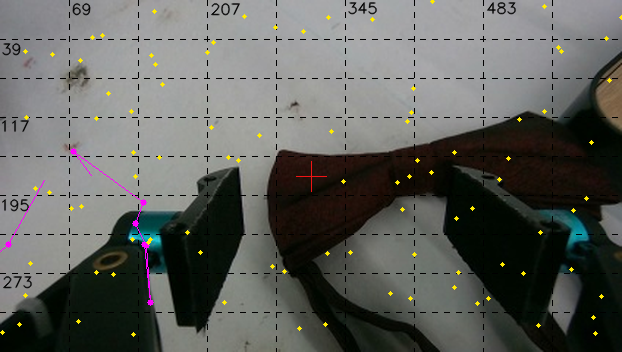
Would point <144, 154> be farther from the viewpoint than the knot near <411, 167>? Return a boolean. true
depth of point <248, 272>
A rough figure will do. 14 cm
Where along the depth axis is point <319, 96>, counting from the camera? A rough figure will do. 17 cm
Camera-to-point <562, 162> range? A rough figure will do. 10 cm
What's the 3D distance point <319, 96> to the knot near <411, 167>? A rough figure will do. 7 cm
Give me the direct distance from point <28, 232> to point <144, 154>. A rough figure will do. 7 cm
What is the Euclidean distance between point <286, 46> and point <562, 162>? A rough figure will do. 15 cm
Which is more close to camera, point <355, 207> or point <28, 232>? point <355, 207>
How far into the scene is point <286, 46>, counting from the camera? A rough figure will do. 19 cm
